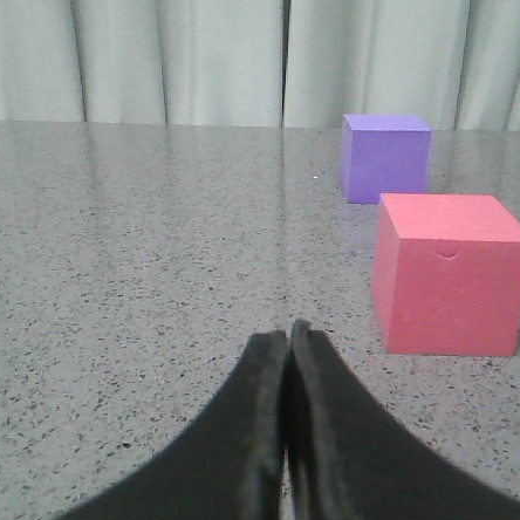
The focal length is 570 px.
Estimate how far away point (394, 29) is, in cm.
66.6
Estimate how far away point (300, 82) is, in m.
0.68
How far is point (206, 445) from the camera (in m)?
0.07
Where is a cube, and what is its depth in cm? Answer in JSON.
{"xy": [453, 255], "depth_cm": 25.0}
